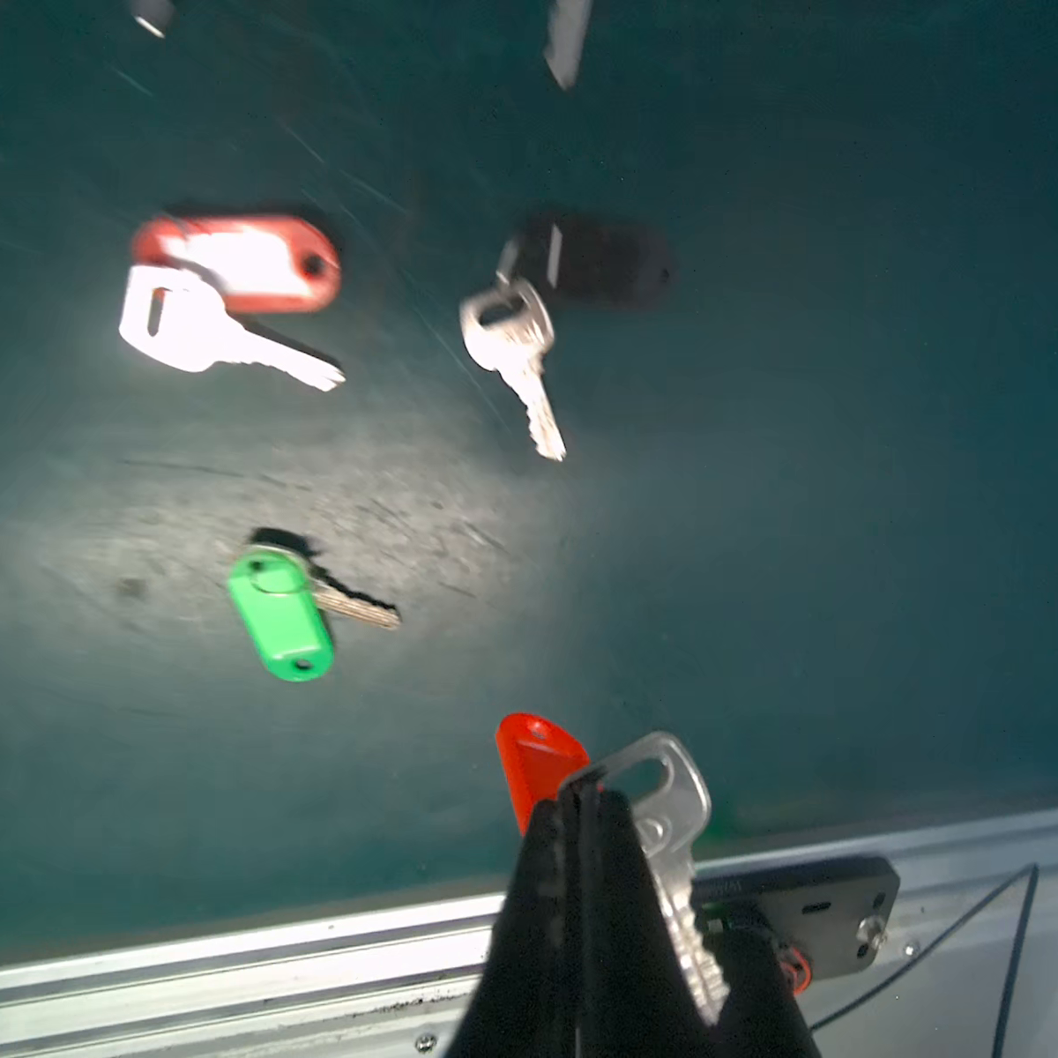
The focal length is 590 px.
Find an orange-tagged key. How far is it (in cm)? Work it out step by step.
Location: (268, 262)
Endpoints: (162, 266), (339, 262)
Apparent span = √((339 - 162)² + (266 - 262)²) = 177 px
True span ≈ 4.5 cm
Depth = focal length × true span / apparent span = 590 × 4.5 / 177 = 15.0 cm
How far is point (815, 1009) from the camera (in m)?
0.325
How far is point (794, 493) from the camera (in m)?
0.218
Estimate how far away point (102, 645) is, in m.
0.188
